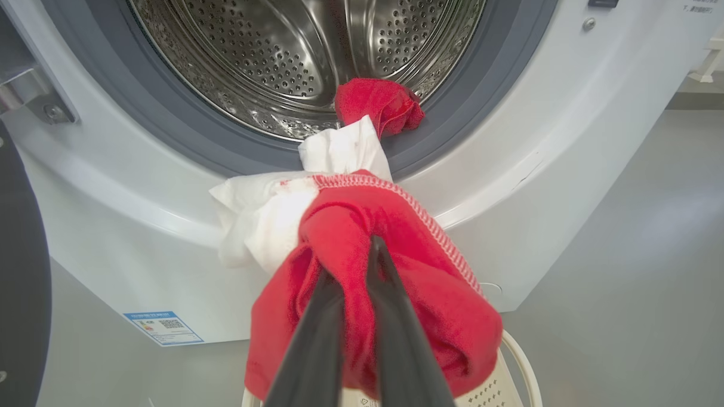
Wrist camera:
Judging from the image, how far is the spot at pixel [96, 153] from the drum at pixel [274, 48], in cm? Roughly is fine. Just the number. 35
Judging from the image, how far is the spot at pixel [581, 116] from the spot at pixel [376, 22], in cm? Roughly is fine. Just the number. 36
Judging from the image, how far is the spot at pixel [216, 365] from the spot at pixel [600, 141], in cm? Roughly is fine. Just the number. 55
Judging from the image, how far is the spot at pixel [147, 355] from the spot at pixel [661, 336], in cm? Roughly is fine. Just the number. 81
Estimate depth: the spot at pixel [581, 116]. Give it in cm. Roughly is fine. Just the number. 23
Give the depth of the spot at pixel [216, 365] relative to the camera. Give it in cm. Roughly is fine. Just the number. 43
